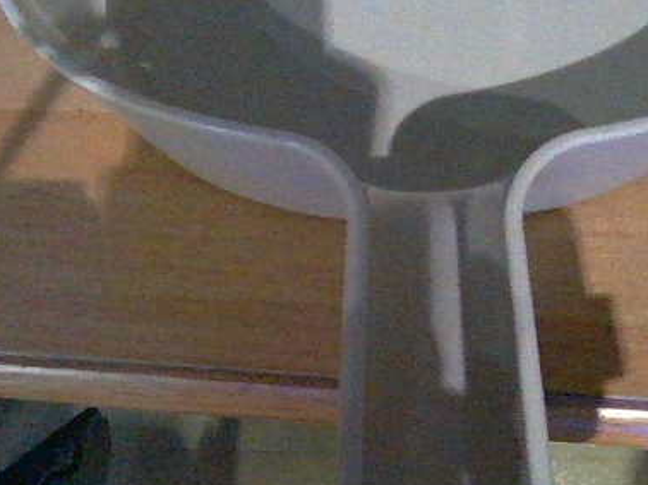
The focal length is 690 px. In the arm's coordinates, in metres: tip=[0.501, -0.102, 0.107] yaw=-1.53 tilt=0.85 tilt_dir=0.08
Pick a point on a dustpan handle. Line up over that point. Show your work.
Dustpan handle: pixel (441, 388)
Going straight down, the gripper lands at: (379, 439)
Error right in the picture ≈ 0.010 m
Error up in the picture ≈ 0.010 m
Picture right, in the arm's axes = (cos(yaw), sin(yaw)) = (cos(-1.53), sin(-1.53)) = (0.041, -0.999)
Picture up, in the arm's axes = (-sin(yaw), cos(yaw)) = (0.999, 0.041)
Move = error right × picture right + error up × picture up = 0.010 × (0.041, -0.999) + 0.010 × (0.999, 0.041) = (0.010, -0.010) m
Target = tip + move = (0.501, -0.102) + (0.010, -0.010) = (0.511, -0.112) m
Length of the move = √(0.010² + (-0.010)²) = 0.014 m
Lined up before moving (within 0.02 m)? 0.014 < 0.02, so yes
